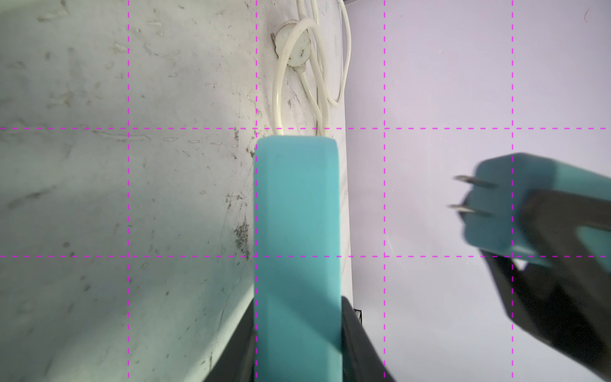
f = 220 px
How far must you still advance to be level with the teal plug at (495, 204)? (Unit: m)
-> 0.021 m.
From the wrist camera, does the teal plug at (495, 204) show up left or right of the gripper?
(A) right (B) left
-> A
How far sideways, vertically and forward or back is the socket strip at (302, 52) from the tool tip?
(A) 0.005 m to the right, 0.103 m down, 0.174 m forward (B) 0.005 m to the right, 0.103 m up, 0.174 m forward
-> B
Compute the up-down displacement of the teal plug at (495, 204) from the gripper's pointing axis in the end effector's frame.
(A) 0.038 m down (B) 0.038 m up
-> B
